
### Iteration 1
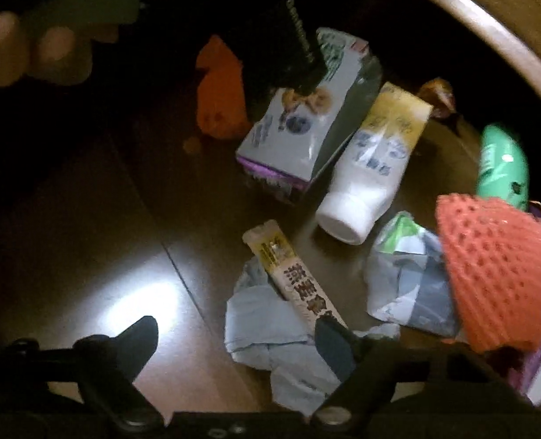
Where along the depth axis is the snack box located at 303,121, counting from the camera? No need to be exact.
About 219 mm

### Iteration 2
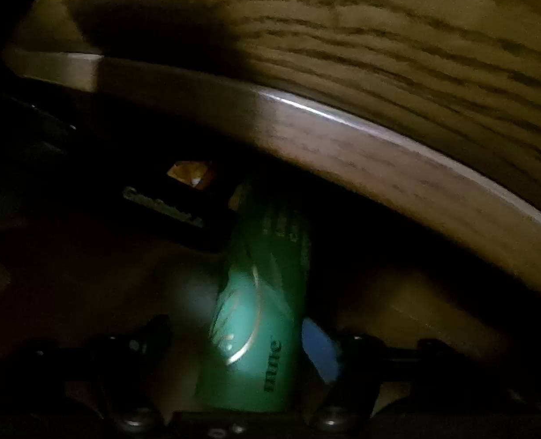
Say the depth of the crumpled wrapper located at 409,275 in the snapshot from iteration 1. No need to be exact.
About 215 mm
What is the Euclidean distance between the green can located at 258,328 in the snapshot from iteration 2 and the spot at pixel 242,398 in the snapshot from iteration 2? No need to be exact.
About 27 mm
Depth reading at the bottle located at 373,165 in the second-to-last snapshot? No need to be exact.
About 209 mm
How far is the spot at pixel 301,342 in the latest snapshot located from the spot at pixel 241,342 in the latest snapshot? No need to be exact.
About 26 mm
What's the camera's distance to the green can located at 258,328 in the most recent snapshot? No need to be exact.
About 117 mm
